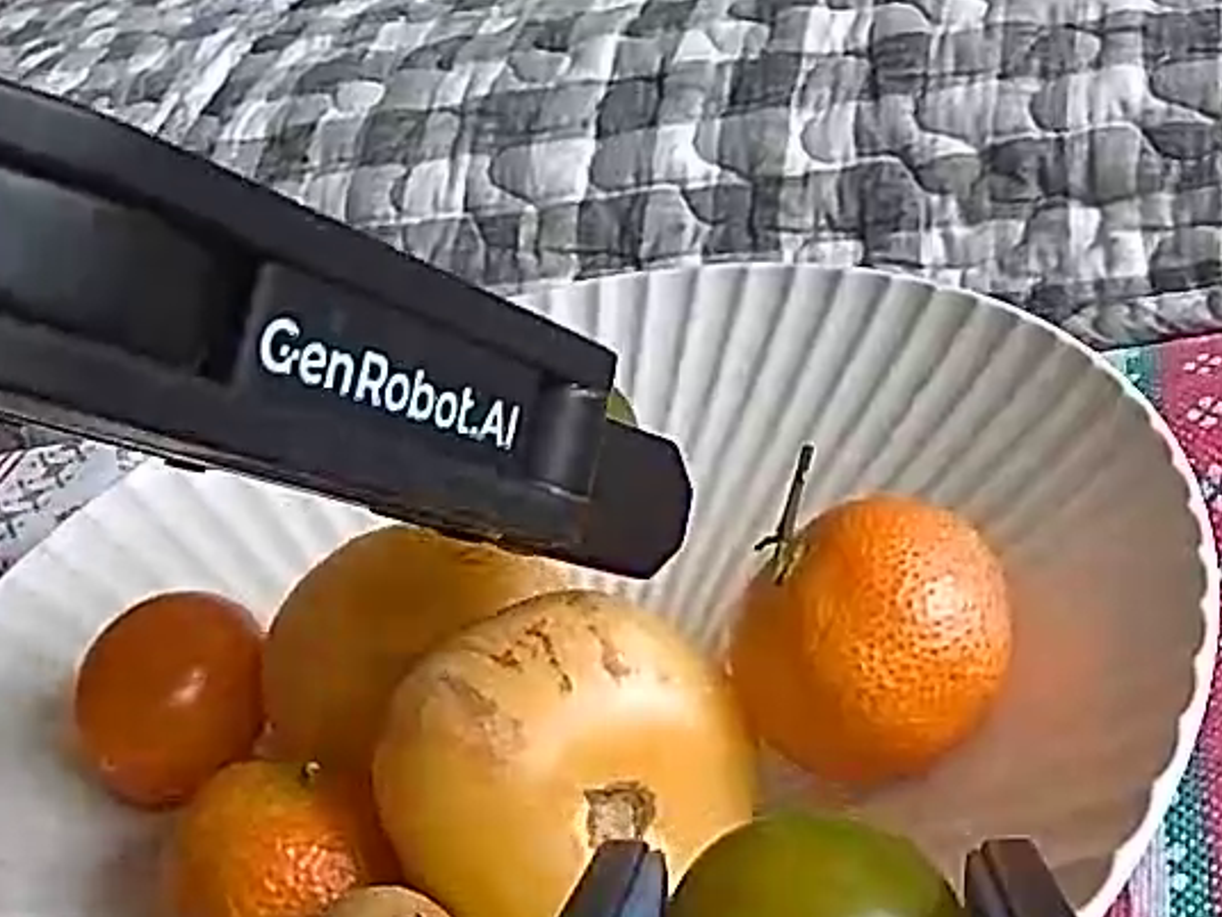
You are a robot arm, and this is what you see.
Taking x as the pixel column, increasing rightward, which object would argmin over x return: the small orange tomato at pixel 167,692 or the big yellow fruit at pixel 564,740?
the small orange tomato
Which side edge of the image does the big yellow fruit at pixel 564,740 fail to be nearer to than the stemmed tangerine at pixel 878,635, left or right?
right
Suppose the small orange tomato at pixel 167,692 is pushed on its right side, camera view. Does it slide toward the stemmed tangerine at pixel 878,635?
no
